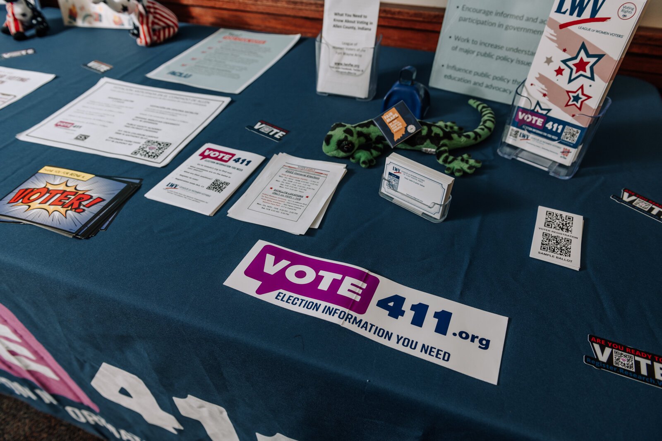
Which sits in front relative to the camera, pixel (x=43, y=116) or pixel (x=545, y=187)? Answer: pixel (x=545, y=187)
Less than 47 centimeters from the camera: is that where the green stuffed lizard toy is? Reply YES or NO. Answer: NO
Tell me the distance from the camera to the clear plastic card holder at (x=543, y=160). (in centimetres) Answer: 63.1 centimeters
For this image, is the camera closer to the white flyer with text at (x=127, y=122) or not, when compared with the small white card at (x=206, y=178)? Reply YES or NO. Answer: NO
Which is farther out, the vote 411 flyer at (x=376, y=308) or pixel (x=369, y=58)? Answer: pixel (x=369, y=58)
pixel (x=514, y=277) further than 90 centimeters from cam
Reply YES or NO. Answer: NO
